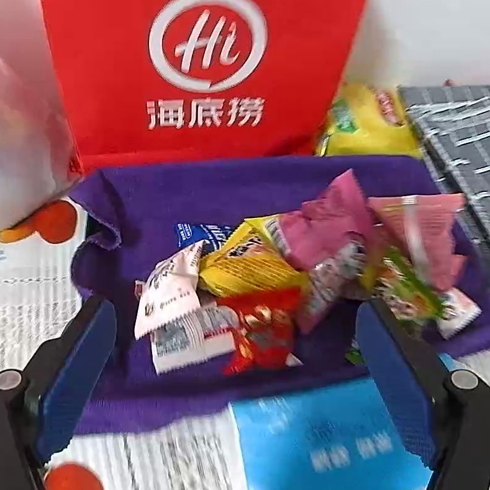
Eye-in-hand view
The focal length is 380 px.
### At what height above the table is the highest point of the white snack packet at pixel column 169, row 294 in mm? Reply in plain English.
The top of the white snack packet at pixel column 169, row 294 is 51 mm above the table.

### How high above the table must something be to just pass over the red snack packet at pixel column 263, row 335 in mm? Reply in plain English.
Measured up from the table, the highest point of the red snack packet at pixel column 263, row 335 is at 55 mm.

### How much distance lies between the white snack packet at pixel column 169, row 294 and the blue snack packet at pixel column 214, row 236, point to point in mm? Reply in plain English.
A string stretched from the white snack packet at pixel column 169, row 294 to the blue snack packet at pixel column 214, row 236 would measure 73 mm.

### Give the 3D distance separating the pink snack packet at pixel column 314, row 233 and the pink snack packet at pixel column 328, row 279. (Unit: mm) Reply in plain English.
Measured in 3D, the distance from the pink snack packet at pixel column 314, row 233 to the pink snack packet at pixel column 328, row 279 is 35 mm.

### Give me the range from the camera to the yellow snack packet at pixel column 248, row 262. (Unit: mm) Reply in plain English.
The camera is separated from the yellow snack packet at pixel column 248, row 262 by 259 mm.

